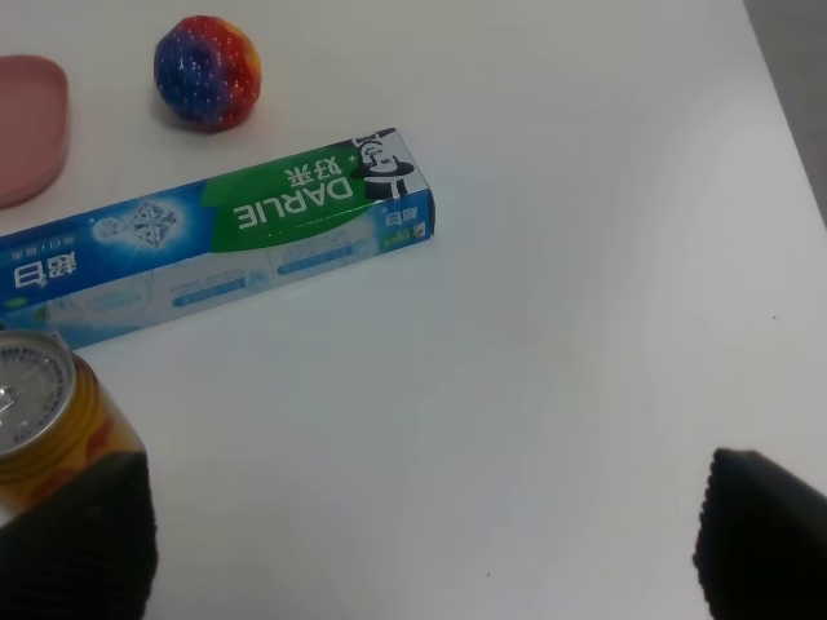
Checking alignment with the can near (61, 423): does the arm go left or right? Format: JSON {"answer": "left"}
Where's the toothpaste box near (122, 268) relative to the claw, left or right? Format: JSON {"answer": "left"}
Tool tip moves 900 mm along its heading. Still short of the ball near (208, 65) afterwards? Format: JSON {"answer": false}
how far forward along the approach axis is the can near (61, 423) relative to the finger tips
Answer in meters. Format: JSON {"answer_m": 0.180}
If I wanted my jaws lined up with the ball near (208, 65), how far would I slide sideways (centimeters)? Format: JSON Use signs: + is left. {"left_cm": 11.8}
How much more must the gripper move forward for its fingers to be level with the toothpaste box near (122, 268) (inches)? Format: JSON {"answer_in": 11.7}
